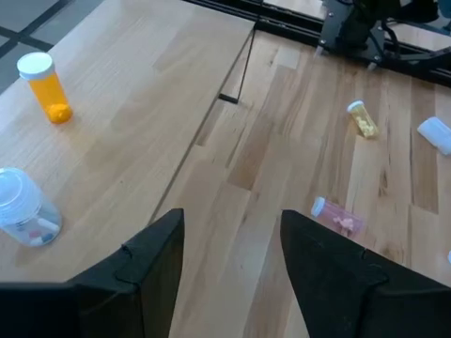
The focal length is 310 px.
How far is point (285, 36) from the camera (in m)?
0.634
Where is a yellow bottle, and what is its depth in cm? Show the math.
Location: (36, 64)
Edges: (30, 52), (57, 123)
Span in pixels = sqrt((57 - 30)**2 + (123 - 52)**2) = 76 px
Physical span ~ 6.4 cm
Depth = focal length * physical span / span in pixels = 310 * 6.4 / 76 = 26.1 cm
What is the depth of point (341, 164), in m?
0.472
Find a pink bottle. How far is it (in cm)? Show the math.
Location: (331, 215)
Edges: (313, 205), (359, 231)
Span in pixels = sqrt((359 - 313)**2 + (231 - 205)**2) = 53 px
Physical span ~ 7.4 cm
Depth = focal length * physical span / span in pixels = 310 * 7.4 / 53 = 43.3 cm
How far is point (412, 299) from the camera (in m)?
0.048
